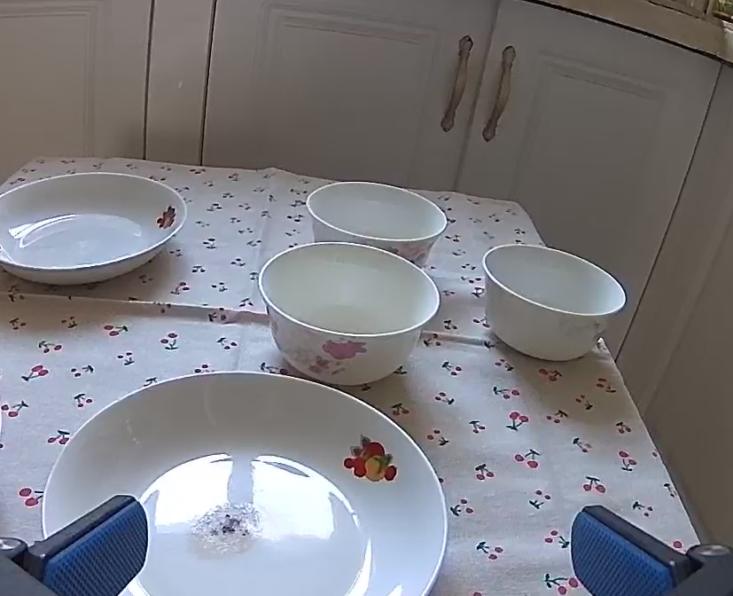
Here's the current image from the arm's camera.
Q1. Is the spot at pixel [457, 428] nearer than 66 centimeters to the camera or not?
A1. yes

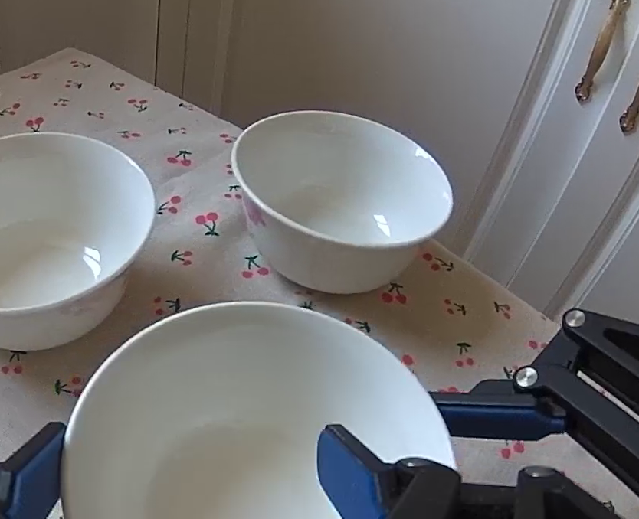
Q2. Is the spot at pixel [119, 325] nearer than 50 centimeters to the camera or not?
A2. yes

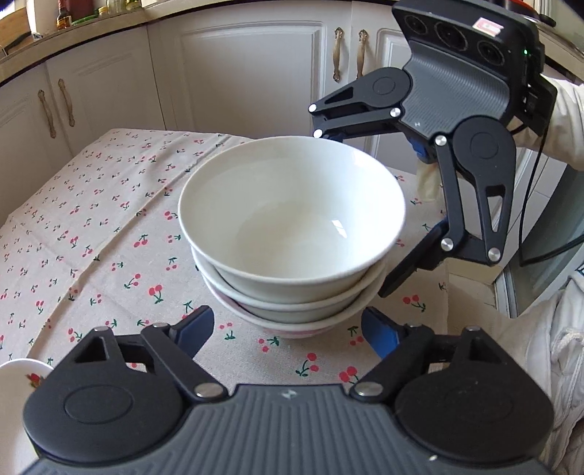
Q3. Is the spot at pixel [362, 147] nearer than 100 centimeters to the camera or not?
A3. yes

